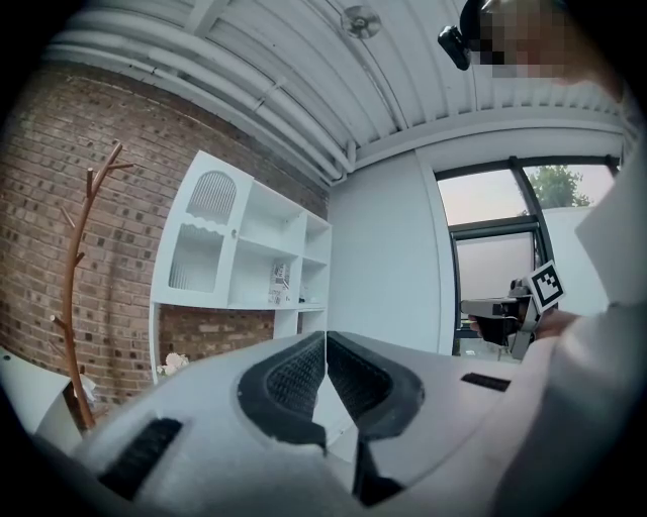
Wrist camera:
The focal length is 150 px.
what's the real distance pixel x=319, y=251 to pixel x=428, y=251
A rough figure will do.
84 cm.
Pixel x=301, y=151 nearer to the lens than pixel x=428, y=251?
Nope.
Tell me the distance from the viewpoint to pixel x=227, y=254. A rough figure will do.
59 cm.
Camera distance of pixel x=382, y=302? A rough figure will do.
114 cm.
Work out how far pixel x=425, y=242 is from the camera's viewpoint. A rough figure will do.
104 cm.
